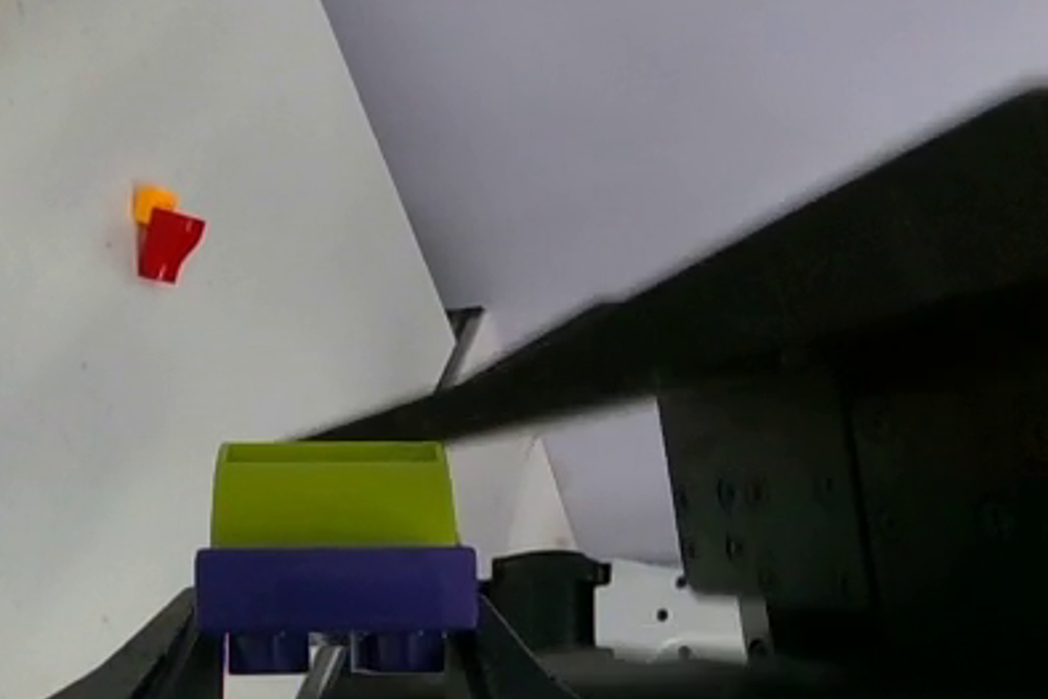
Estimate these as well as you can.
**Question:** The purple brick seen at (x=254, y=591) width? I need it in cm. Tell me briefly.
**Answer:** Just about 1.0 centimetres.

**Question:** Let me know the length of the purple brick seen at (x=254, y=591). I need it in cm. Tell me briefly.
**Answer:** Probably 3.3 centimetres.

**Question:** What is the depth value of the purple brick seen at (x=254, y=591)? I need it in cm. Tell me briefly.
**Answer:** Roughly 12.1 centimetres from the viewpoint.

